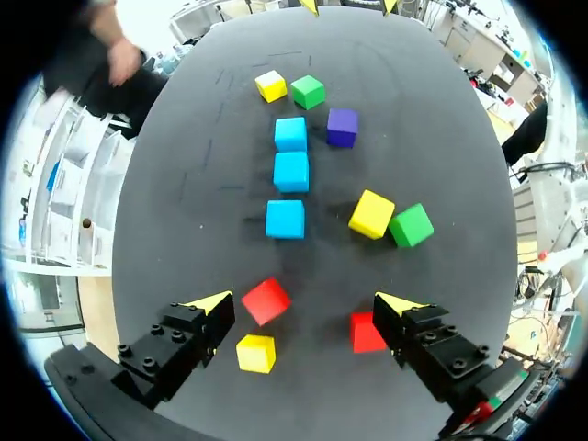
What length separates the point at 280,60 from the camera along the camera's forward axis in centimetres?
24.2

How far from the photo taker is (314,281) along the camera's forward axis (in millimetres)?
183

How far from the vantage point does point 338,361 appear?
16.6cm

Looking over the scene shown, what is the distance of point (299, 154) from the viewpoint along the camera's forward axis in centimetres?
17.4

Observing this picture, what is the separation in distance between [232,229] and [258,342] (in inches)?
4.79

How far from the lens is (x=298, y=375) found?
167 mm

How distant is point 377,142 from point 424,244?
0.126m

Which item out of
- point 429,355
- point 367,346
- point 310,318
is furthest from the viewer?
point 310,318

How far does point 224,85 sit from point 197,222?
0.768 feet

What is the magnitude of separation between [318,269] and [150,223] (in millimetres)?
242

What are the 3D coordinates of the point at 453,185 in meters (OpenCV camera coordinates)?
(0.184, -0.048, 0.181)

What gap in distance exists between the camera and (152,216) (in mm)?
217

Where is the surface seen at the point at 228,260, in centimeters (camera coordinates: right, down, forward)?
(-8.0, 3.9, 19.5)

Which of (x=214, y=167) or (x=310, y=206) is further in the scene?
(x=214, y=167)

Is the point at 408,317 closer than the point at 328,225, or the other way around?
the point at 408,317

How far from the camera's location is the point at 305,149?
194 mm

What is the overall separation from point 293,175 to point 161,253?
7.95 inches

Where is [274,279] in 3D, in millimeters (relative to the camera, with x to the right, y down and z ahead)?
(-28, 54, 185)

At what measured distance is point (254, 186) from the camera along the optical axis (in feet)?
0.673

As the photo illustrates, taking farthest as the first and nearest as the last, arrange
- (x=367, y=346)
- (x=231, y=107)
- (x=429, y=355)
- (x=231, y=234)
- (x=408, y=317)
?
(x=231, y=107) > (x=231, y=234) > (x=367, y=346) > (x=408, y=317) > (x=429, y=355)

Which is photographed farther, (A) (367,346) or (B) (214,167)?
(B) (214,167)

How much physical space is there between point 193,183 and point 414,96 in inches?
13.31

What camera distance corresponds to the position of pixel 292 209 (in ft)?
0.543
